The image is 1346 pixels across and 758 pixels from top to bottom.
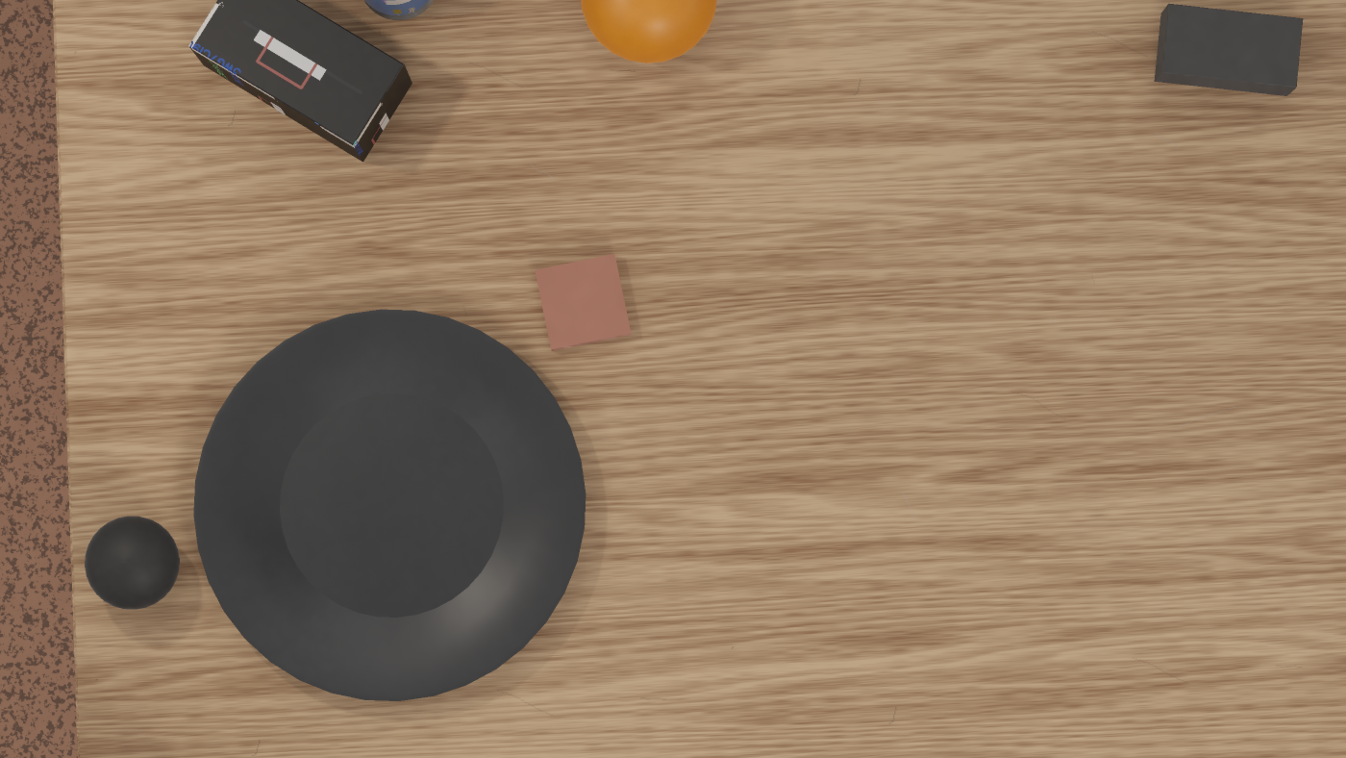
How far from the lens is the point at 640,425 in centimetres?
191.1

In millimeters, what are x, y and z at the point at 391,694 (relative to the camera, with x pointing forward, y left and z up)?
(1878, 171, -191)

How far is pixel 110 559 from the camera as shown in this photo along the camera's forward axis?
1.85m

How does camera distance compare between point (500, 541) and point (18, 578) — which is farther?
point (18, 578)

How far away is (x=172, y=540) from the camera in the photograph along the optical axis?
1871 millimetres

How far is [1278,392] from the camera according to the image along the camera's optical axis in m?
1.92

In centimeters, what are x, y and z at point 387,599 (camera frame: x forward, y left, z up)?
(189.7, 17.5, -13.5)

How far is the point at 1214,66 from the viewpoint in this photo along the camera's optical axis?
1.90 metres

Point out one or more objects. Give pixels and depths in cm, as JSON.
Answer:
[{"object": "box", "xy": [305, 68], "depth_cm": 186.6}, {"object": "ball", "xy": [132, 563], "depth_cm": 184.6}]

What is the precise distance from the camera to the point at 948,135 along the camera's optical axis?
1.93m

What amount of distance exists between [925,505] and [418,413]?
31.8 cm

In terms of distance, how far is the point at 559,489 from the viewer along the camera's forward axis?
6.210 ft

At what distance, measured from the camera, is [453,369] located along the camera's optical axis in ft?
6.24

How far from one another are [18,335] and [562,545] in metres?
1.11

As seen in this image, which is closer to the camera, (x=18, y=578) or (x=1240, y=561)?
(x=1240, y=561)

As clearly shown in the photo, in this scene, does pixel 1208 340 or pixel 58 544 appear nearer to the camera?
pixel 1208 340

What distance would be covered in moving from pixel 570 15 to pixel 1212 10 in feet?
1.30

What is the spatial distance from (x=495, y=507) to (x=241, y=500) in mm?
155
